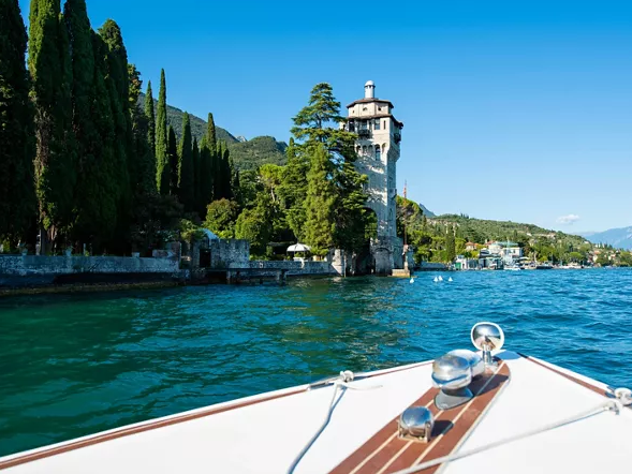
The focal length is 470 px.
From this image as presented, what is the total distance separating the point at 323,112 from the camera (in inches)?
1678

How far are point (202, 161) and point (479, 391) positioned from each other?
137 ft

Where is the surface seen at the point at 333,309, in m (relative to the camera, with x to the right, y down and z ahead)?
(0.57, 2.40, 15.68)

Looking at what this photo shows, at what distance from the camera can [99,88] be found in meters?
23.4

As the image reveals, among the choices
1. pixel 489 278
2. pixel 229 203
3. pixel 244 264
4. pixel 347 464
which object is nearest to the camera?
pixel 347 464

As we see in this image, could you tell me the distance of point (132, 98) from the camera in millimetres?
33593

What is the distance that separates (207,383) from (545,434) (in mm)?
4537

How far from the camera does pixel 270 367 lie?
23.6 feet

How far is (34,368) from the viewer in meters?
6.94

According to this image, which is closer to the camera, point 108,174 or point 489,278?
point 108,174

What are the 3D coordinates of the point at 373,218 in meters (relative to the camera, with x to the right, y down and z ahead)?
(5.47, -1.78, 44.43)

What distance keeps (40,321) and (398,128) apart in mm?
42981

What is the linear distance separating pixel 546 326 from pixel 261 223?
27.9m

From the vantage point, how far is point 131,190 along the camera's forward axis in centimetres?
2606

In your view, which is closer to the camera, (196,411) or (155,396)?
(196,411)

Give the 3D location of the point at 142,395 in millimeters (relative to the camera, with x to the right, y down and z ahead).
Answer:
(-2077, 1890, 5645)

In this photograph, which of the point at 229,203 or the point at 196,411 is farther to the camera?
the point at 229,203

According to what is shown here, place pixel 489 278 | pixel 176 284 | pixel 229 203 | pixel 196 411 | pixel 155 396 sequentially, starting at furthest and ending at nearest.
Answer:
pixel 489 278 > pixel 229 203 > pixel 176 284 > pixel 155 396 > pixel 196 411

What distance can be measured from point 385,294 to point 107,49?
20.7 metres

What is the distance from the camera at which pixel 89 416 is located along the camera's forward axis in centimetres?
487

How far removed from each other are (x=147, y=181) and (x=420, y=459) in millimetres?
28296

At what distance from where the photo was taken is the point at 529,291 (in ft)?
84.5

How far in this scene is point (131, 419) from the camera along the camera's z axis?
4.81 meters
